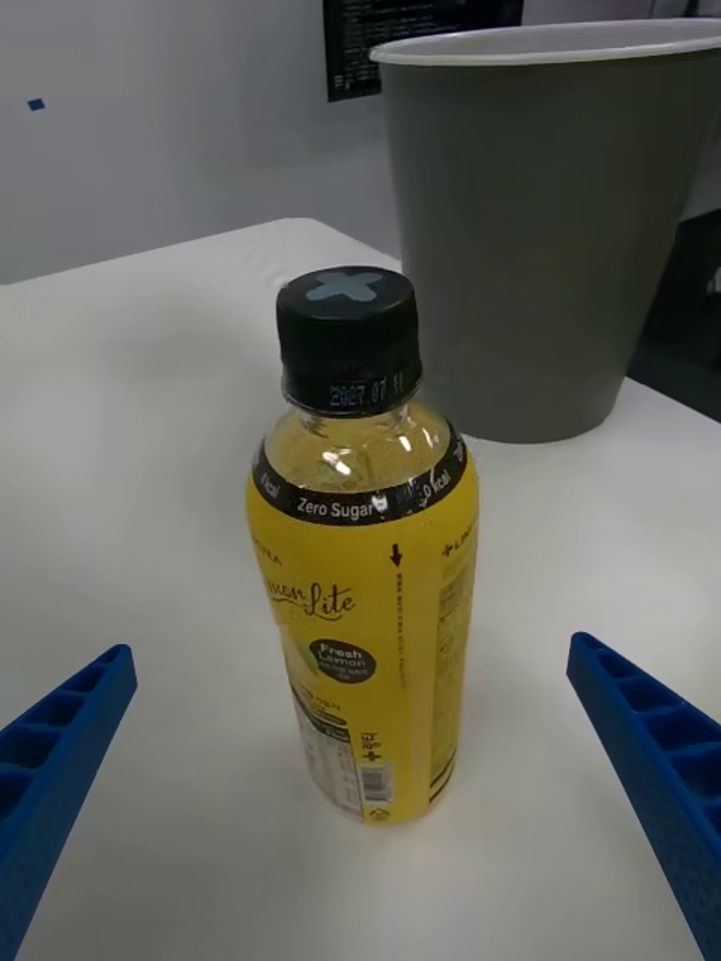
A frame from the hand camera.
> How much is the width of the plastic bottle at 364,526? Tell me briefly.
The plastic bottle at 364,526 is approximately 5.7 centimetres in width.
